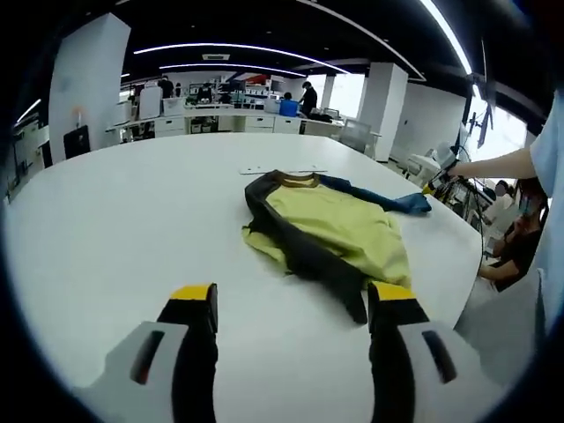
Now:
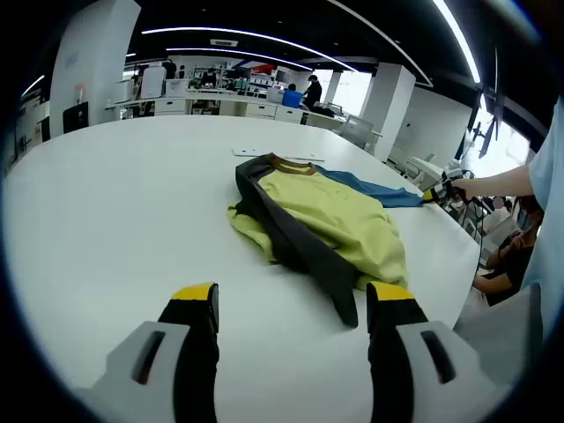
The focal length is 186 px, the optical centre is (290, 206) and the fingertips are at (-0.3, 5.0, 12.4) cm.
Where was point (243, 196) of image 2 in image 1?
[254, 215]
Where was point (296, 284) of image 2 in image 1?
[309, 291]
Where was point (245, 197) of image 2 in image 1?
[256, 216]
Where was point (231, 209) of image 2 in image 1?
[244, 228]
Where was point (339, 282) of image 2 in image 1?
[348, 286]
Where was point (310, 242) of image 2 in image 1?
[318, 252]
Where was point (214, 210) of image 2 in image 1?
[227, 230]
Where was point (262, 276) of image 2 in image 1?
[278, 286]
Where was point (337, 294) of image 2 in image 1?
[346, 297]
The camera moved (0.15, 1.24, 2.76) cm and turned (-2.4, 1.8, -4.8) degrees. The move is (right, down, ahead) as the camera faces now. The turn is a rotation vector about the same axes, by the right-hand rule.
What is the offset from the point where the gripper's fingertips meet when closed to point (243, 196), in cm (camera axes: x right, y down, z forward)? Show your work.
In image 1: (254, 215)
Lens distortion: small
Without the rotation = (254, 215) rotated by (2.4, -1.8, 4.8) degrees = (248, 204)
Shift in y = 204 - 196 = 8 px, too small to triangulate
Estimated depth ≈ 27.8 cm
Right of the camera ≈ -7.2 cm
Down from the camera ≈ -1.6 cm
From the fingertips = (right, down, depth) - fingertips = (-7.2, -1.6, 27.8) - (-0.3, 5.0, 12.4) = (-6.9, -6.6, 15.4) cm
Between the fingers? no
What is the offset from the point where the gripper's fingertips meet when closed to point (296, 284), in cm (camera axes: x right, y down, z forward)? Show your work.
In image 1: (309, 291)
Lens distortion: small
Without the rotation = (309, 291) rotated by (2.4, -1.8, 4.8) degrees = (296, 283)
Shift in y = 283 - 284 = -1 px, too small to triangulate
Estimated depth ≈ 20.7 cm
Right of the camera ≈ 0.7 cm
Down from the camera ≈ 9.2 cm
From the fingertips = (right, down, depth) - fingertips = (0.7, 9.2, 20.7) - (-0.3, 5.0, 12.4) = (1.0, 4.2, 8.3) cm
Between the fingers? no
